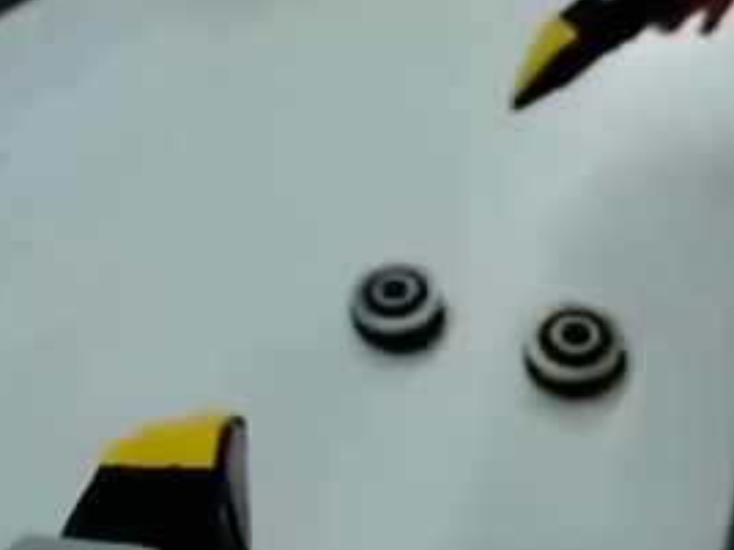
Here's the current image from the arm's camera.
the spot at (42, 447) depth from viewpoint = 25.2 cm
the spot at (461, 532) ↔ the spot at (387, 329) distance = 9.3 cm
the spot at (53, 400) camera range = 27.2 cm
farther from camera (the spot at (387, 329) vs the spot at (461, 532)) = the spot at (387, 329)
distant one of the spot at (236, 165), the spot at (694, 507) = the spot at (236, 165)
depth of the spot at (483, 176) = 34.5 cm
